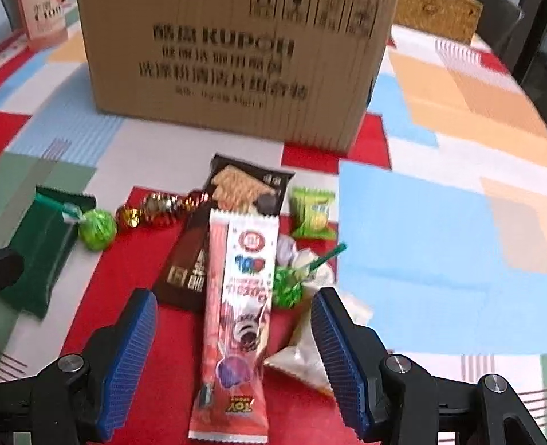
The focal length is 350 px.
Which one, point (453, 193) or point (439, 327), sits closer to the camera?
point (439, 327)

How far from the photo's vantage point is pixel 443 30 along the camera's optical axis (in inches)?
21.28

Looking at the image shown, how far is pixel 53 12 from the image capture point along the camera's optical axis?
0.340 meters

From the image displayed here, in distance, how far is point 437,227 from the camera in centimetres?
25.9

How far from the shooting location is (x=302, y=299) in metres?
0.194

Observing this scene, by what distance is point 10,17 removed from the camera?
568 mm

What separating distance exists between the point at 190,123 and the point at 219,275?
0.156 metres

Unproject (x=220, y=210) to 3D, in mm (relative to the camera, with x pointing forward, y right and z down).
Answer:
(222, -34, -7)

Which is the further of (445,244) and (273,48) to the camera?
(445,244)

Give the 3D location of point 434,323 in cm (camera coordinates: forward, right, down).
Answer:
(20.9, 10.7, 6.7)

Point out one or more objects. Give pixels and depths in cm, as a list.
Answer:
- pink stick [237, 321]: 17.4 cm

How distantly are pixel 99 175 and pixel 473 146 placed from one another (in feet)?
1.210

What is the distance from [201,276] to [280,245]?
56 mm

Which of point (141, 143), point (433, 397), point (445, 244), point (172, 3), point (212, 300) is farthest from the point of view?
point (141, 143)

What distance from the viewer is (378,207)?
0.263 metres

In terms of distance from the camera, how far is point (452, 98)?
39.7 centimetres

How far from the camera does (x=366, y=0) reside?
0.600 ft

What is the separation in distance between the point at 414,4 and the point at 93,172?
0.583 meters
